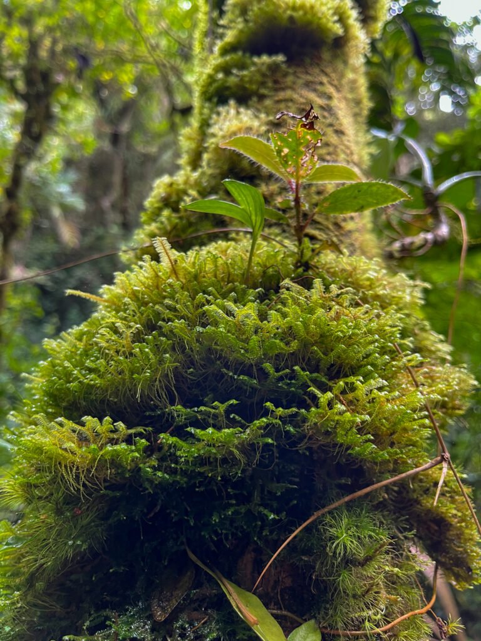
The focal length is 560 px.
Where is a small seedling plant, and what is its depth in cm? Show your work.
Location: (297, 178)
Edge pixels: (184, 206), (403, 191)
Size in the image = sqrt((403 - 184)^2 + (206 - 191)^2) = 220 px
True size ≈ 9.2 cm
Depth = focal length * true size / size in the image = 560 * 9.2 / 220 = 23.4 cm
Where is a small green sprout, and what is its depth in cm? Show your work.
Location: (241, 211)
Edge pixels: (193, 201), (286, 221)
Size in the image = sqrt((286 - 193)^2 + (221 - 201)^2) = 95 px
True size ≈ 3.8 cm
Depth = focal length * true size / size in the image = 560 * 3.8 / 95 = 22.4 cm
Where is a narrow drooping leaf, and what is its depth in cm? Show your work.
Location: (361, 197)
Edge pixels: (319, 205), (404, 191)
Size in the image = sqrt((404 - 319)^2 + (205 - 191)^2) = 86 px
True size ≈ 3.7 cm
Depth = focal length * true size / size in the image = 560 * 3.7 / 86 = 24.1 cm
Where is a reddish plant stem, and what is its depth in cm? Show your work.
Location: (461, 266)
Edge pixels: (449, 343), (458, 210)
Size in the image = sqrt((458 - 449)^2 + (343 - 210)^2) = 133 px
True size ≈ 7.2 cm
Depth = focal length * true size / size in the image = 560 * 7.2 / 133 = 30.3 cm
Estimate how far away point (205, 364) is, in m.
0.22
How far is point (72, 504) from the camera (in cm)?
20.8
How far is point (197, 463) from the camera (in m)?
0.20
